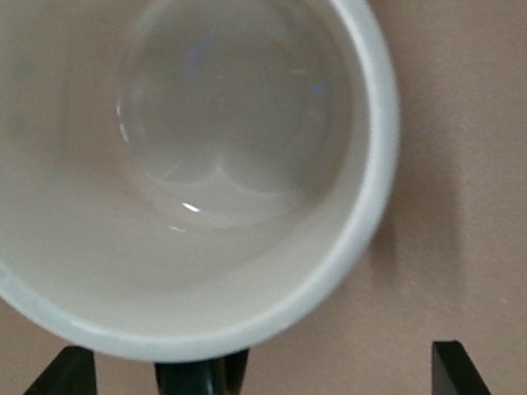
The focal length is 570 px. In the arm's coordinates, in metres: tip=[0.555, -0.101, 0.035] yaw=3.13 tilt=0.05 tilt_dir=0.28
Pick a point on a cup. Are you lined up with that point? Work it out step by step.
Cup: pixel (157, 100)
Spot straight below the gripper: (277, 293)
Offset right in the picture ≈ -0.041 m
Offset up in the picture ≈ 0.071 m
Picture right, in the arm's axes = (cos(yaw), sin(yaw)) = (cos(3.13), sin(3.13)) = (-1.000, 0.012)
Picture up, in the arm's axes = (-sin(yaw), cos(yaw)) = (-0.012, -1.000)
Move = offset right × picture right + offset up × picture up = -0.041 × (-1.000, 0.012) + 0.071 × (-0.012, -1.000) = (0.040, -0.071) m
Target = tip + move = (0.555, -0.101) + (0.040, -0.071) = (0.595, -0.172) m
Length of the move = √(0.040² + (-0.071)²) = 0.081 m
Lined up (within 0.02 m)? 0.081 ≥ 0.02, so no
